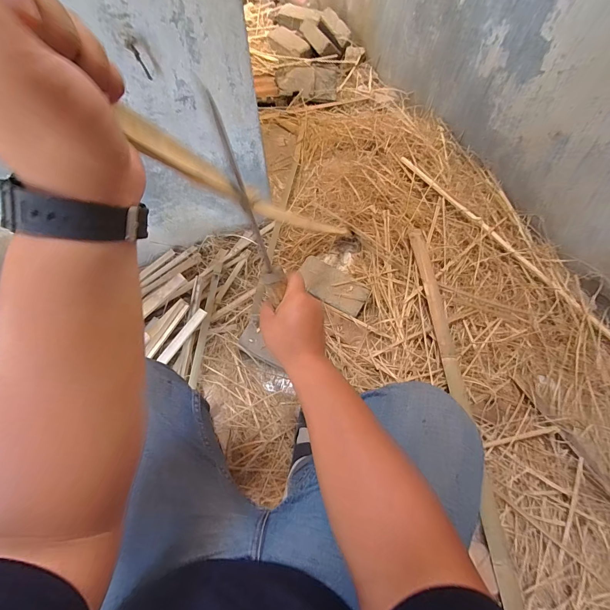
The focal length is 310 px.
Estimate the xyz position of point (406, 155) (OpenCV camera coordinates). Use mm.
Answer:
(322, -478, 984)

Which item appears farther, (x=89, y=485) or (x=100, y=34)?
(x=100, y=34)

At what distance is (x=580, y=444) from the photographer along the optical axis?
68.6cm

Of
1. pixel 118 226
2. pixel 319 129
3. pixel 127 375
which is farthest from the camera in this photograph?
pixel 319 129

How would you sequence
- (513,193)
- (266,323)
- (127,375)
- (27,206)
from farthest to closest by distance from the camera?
(513,193), (266,323), (127,375), (27,206)

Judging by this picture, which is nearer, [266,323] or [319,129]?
[266,323]

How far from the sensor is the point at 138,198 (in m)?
0.200

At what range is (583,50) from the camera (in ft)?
2.129

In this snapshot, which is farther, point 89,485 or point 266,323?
point 266,323

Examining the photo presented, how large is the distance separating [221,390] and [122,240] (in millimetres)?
652

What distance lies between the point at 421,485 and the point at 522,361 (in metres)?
0.661

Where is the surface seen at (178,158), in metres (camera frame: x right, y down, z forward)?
(-0.108, -0.125, 0.264)

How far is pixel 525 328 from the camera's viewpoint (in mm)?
767

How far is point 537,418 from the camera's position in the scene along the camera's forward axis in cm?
72.1

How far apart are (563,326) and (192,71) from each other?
3.299 feet

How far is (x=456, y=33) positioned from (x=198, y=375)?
3.910 feet

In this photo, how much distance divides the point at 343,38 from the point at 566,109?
93.4cm

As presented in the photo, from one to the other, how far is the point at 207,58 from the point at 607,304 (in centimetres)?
104.8

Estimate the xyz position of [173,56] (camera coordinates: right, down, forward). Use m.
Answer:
(-0.219, -0.412, 0.513)

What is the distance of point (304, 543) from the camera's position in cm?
35.4

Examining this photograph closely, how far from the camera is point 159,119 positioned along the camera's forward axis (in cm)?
58.1

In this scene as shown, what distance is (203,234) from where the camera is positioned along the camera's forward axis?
891 millimetres

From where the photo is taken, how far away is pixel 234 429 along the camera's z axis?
74.1 centimetres
